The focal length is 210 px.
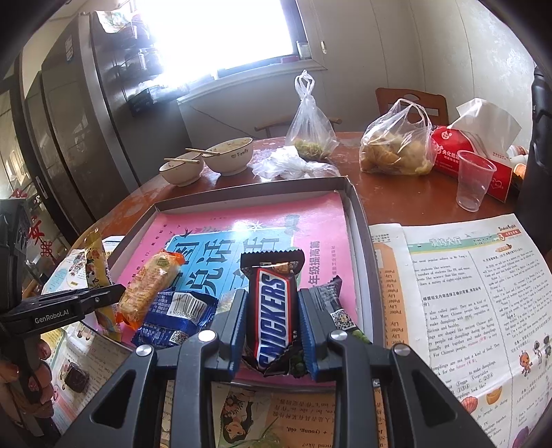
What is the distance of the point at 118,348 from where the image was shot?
0.521 ft

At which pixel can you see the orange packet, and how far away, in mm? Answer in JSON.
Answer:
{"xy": [148, 286], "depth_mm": 178}

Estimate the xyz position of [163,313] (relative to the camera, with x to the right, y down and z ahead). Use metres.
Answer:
(-0.090, 0.059, 0.149)

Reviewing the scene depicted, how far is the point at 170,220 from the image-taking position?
0.307 metres

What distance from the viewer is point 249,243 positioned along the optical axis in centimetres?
23.0

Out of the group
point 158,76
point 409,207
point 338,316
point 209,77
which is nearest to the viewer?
point 338,316

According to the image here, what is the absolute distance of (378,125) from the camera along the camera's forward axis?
311 mm

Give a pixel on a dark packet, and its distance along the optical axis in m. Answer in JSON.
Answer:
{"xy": [331, 303], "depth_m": 0.124}

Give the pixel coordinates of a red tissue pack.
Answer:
[449, 146]

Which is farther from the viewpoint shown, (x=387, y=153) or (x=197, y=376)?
(x=387, y=153)

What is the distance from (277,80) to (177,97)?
0.565 metres

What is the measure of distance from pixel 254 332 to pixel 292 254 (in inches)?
2.20

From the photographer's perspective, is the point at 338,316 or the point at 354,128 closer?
the point at 338,316

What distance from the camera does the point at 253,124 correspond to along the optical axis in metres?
1.141

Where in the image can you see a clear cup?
(474,181)

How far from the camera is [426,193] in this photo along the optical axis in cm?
25.3

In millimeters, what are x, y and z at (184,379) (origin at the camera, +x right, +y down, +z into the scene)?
(-28, 43, 51)

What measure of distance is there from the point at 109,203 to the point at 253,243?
3.350ft

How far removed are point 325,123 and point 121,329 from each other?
0.457 meters

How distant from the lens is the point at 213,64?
37.61 inches

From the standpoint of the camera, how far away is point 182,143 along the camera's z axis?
1126 millimetres
